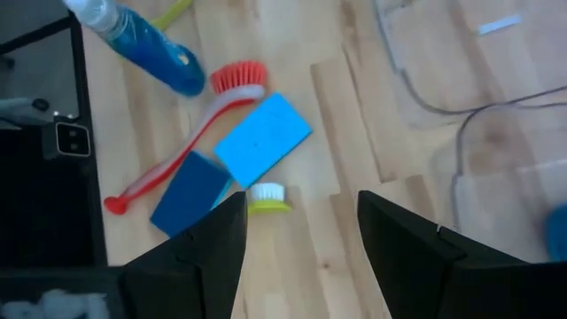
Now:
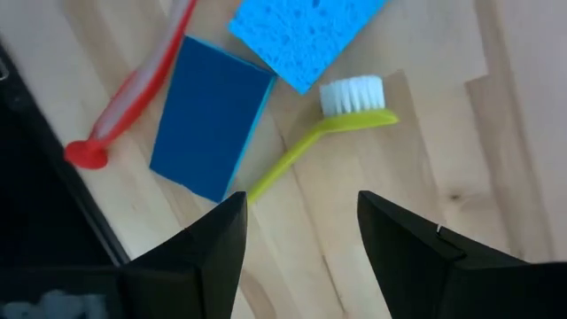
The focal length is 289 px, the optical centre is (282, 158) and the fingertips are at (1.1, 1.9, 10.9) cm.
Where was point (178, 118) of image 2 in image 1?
[175, 192]
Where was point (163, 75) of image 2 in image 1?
[173, 168]
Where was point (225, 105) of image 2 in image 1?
[202, 188]
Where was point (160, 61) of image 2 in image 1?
[174, 161]
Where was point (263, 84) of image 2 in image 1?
[224, 180]
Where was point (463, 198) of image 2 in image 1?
[331, 267]
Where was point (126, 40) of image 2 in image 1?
[160, 147]
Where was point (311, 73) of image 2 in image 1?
[249, 178]
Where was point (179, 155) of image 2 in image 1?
[169, 214]
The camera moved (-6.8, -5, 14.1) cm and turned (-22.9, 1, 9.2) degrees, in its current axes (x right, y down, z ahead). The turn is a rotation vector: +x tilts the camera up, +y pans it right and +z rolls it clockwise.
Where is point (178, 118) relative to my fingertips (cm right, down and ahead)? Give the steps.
In image 1: (175, 192)
Lens distortion: small
Corrected for the turn = (175, 192) rotated by (22.9, -1, -9.2) degrees = (164, 93)
Shift in y = 93 - 118 = -25 px
Pixels from centre = 93 - 158 = -65 px
Depth = (focal length · move down - pixels from centre · move ahead) / shift = (289 · (-5) - (-65) · 14.1) / (-25) = (-1445 - (-916.5)) / (-25) = -528.5 / (-25) = 21.1 cm
Right of the camera = (x - centre x) · depth / focal length = (178 - 282) · 21.1 / 289 = -7.6 cm
Down from the camera = (y - centre y) · depth / focal length = (118 - 158) · 21.1 / 289 = -2.9 cm
Offset = (right, down, depth) - fingertips = (-7.6, -2.9, 21.1) - (1.1, 1.9, 10.9) = (-8.7, -4.8, 10.2) cm
Between the fingers? no
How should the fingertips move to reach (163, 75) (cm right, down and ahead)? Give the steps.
In image 1: (173, 168)
Lens distortion: small
Corrected for the turn = (173, 168) rotated by (22.9, -1, -9.2) degrees = (154, 67)
Shift in x = 154 - 163 = -9 px, too small to triangulate
Depth ≈ 19.5 cm
Right of the camera = (x - centre x) · depth / focal length = (163 - 282) · 19.5 / 289 = -8.0 cm
Down from the camera = (y - centre y) · depth / focal length = (75 - 158) · 19.5 / 289 = -5.6 cm
Offset = (right, down, depth) - fingertips = (-8.0, -5.6, 19.5) - (1.1, 1.9, 10.9) = (-9.1, -7.5, 8.6) cm
Between the fingers? no
